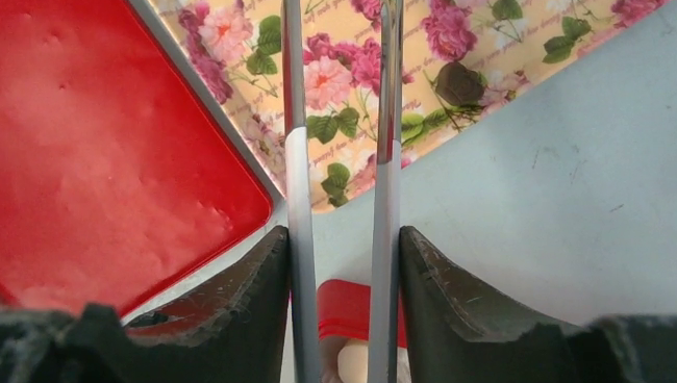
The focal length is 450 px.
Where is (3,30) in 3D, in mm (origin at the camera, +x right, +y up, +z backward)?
(-203, 98, -270)

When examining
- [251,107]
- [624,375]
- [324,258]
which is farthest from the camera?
[324,258]

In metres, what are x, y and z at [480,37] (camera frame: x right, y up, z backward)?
(0.086, 0.093, -0.268)

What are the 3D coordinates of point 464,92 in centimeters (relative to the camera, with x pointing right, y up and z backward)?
(7.6, 6.0, -26.8)

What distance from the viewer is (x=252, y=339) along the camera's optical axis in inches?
3.57

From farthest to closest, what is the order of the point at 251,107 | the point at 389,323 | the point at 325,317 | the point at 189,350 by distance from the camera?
the point at 251,107 > the point at 325,317 > the point at 389,323 > the point at 189,350

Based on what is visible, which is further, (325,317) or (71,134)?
(71,134)

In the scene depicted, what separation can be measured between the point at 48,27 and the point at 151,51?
63 millimetres

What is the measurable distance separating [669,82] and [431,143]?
0.515ft

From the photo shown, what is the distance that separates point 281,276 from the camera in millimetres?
126

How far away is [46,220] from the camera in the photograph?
0.297m

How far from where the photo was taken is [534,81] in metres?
0.263

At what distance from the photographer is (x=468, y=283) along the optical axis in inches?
3.70

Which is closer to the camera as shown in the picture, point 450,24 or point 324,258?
point 450,24

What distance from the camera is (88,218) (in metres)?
0.297

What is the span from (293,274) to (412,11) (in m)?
0.196

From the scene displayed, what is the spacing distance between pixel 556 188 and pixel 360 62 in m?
0.152

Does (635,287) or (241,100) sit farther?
(635,287)

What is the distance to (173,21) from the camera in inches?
10.16

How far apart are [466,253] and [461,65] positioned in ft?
0.405

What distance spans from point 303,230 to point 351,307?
15.1cm

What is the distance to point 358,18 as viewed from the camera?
0.265 meters

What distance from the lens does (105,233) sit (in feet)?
0.982
